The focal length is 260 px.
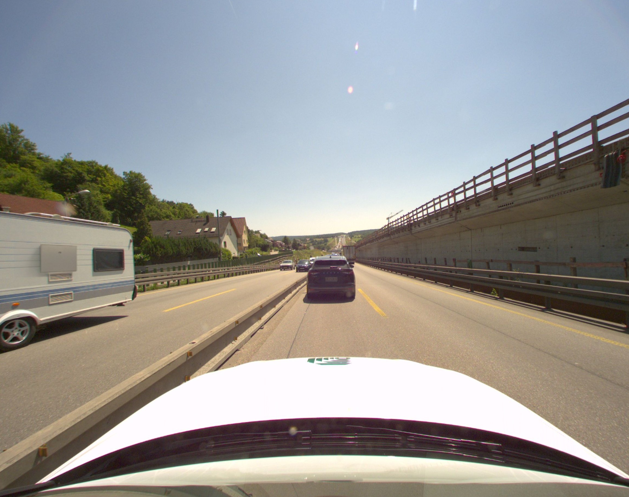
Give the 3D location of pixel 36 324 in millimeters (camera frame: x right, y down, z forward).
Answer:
(-5296, 1441, 5253)

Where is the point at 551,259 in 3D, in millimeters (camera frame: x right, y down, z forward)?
(10552, 480, 11262)

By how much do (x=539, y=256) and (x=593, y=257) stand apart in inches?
99.5

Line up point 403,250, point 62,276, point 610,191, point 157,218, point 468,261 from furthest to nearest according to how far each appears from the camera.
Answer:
point 157,218
point 403,250
point 468,261
point 610,191
point 62,276

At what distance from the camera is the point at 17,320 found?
4949mm

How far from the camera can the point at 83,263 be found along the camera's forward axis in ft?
20.8

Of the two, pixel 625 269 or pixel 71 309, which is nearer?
pixel 71 309

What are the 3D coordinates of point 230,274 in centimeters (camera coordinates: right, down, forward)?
(-805, 256, 2582)

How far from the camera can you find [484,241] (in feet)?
53.3

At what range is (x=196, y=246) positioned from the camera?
3727cm

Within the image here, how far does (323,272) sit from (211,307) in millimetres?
3883

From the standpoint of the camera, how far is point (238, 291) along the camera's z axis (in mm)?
12890

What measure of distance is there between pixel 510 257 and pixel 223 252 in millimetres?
41626

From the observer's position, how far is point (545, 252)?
11.6 meters

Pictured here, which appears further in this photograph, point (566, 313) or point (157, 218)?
point (157, 218)

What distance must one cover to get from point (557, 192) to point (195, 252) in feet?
123

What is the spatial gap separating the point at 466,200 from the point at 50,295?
724 inches

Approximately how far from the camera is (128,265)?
25.1 ft

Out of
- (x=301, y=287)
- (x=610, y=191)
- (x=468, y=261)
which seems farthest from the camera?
(x=468, y=261)

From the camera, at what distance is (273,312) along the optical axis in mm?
6953

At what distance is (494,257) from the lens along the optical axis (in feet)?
50.0

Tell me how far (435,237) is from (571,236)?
13530mm

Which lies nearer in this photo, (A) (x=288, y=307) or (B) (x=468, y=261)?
(A) (x=288, y=307)
